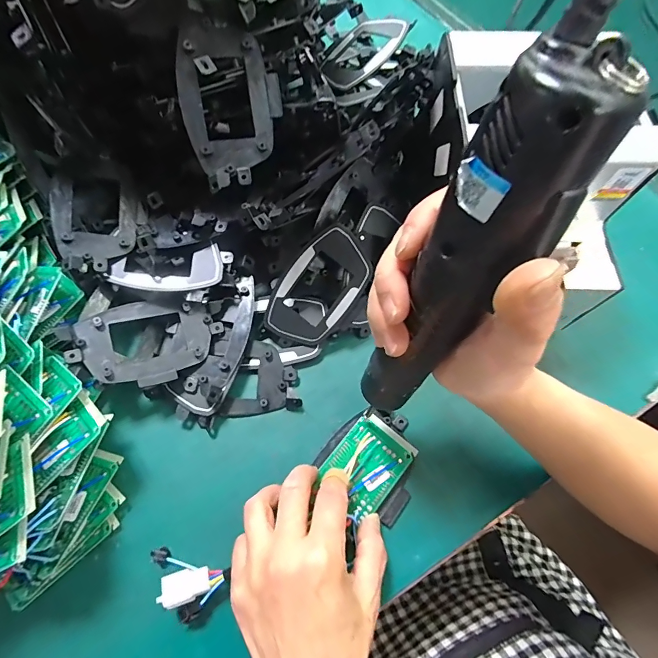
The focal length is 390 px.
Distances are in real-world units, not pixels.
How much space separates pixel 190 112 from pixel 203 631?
361 mm

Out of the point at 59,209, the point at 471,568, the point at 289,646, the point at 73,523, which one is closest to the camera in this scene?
the point at 289,646

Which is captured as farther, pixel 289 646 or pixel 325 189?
pixel 325 189

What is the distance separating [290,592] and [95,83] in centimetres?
39.6

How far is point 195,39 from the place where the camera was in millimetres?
261

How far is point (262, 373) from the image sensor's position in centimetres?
32.4

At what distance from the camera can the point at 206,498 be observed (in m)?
0.29

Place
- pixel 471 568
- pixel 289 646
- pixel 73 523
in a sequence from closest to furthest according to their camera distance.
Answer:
pixel 289 646, pixel 73 523, pixel 471 568

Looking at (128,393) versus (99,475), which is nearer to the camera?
(99,475)

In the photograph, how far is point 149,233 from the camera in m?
0.31

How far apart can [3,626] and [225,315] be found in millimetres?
262

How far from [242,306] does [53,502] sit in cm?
18.9

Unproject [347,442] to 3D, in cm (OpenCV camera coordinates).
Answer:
(1.3, 8.9, 30.4)

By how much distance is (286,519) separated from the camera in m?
0.23

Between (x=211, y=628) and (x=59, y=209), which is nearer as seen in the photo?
(x=211, y=628)

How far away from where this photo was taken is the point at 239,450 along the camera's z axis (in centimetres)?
30.8

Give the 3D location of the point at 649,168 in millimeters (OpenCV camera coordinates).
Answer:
(199, -101, 256)

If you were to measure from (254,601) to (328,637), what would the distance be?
0.04 metres

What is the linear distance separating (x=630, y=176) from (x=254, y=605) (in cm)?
34.7

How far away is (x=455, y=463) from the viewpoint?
1.013ft

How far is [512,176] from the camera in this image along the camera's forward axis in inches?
4.79

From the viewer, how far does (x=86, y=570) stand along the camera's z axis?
264 mm

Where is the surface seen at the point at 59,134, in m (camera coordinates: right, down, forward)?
(-0.195, -0.140, 0.265)
